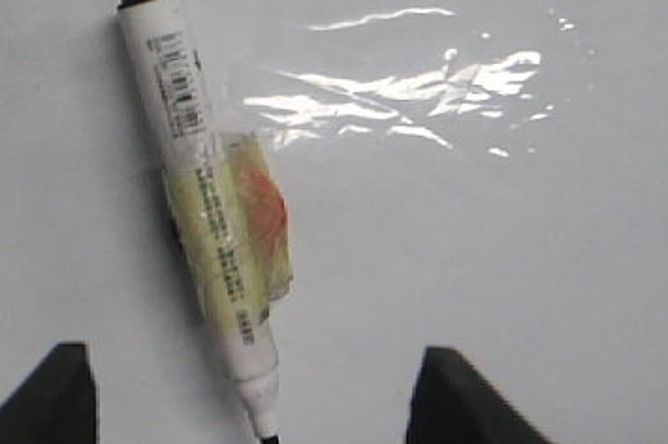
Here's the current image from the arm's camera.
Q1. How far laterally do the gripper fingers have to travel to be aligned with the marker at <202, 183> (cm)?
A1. About 1.1cm left.

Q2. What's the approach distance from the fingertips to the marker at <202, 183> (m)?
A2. It's 0.111m.

